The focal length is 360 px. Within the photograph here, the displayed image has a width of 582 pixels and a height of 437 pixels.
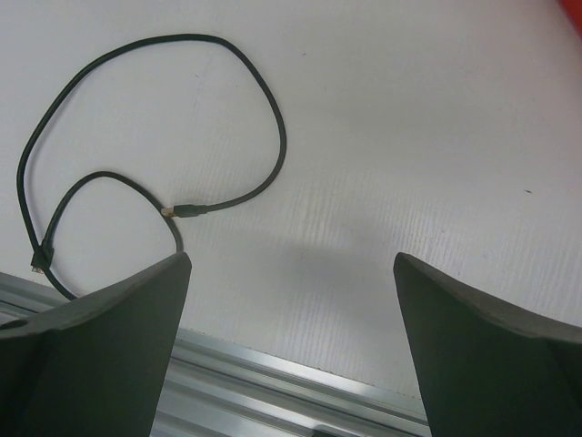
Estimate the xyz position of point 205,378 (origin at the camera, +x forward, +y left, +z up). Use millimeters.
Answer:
(314, 77, -138)

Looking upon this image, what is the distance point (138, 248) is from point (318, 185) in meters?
0.17

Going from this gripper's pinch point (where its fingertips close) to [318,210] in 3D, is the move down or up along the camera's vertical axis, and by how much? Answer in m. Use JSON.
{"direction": "up", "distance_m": 0.028}

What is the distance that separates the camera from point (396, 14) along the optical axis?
0.29m

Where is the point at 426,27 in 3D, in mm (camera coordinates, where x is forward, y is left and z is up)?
(288, -110, 160)

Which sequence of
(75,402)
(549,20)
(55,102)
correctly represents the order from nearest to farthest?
(75,402), (549,20), (55,102)

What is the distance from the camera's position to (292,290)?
0.987 feet

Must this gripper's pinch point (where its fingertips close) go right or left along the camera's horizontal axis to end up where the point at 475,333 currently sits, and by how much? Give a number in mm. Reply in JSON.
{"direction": "right", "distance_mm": 45}

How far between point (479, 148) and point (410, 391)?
0.20 m

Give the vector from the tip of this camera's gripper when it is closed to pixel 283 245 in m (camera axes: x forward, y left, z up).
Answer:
(0.154, 0.006, -0.001)

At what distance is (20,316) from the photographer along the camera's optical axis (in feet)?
1.14

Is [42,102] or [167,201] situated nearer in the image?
[167,201]

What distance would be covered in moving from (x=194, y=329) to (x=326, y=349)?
119 mm

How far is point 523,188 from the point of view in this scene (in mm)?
273

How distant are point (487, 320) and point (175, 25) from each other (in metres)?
0.35

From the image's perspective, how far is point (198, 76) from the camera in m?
0.32

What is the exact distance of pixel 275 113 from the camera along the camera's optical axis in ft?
1.00

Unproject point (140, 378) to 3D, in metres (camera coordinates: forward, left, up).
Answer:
(0.104, 0.045, -0.046)

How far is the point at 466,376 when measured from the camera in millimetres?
88

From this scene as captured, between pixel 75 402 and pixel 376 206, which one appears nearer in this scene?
pixel 75 402

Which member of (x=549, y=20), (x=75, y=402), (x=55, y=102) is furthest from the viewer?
(x=55, y=102)

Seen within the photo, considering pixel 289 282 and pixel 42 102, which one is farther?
pixel 42 102

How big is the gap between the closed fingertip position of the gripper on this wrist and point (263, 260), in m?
0.16

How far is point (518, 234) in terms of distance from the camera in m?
0.27

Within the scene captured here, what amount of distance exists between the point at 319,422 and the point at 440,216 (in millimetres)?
197

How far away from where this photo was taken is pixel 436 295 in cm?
10.7

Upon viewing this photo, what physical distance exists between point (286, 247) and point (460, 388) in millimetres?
217
